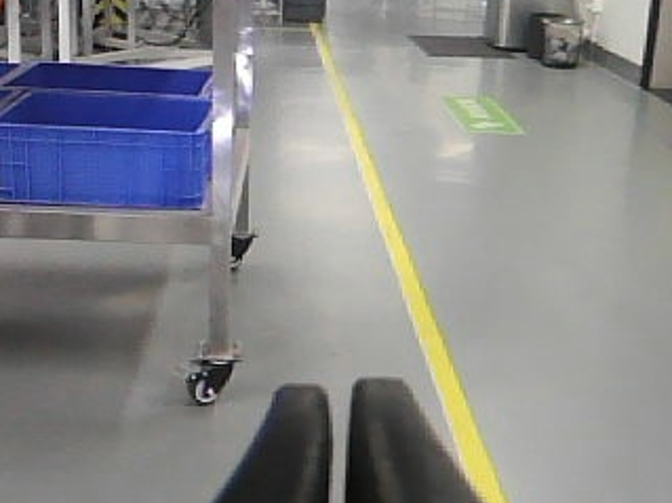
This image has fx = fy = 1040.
I'm trying to figure out how much farther back the spot at pixel (407,314) is than the steel cart located at (220,156). Any idea? 2.0 feet.
From the camera, how far is the spot at pixel (279,203)? It's about 10.8 feet away.
what is distance of the spot at pixel (154,419) to the camera It's roughly 6.6 feet from the lens.
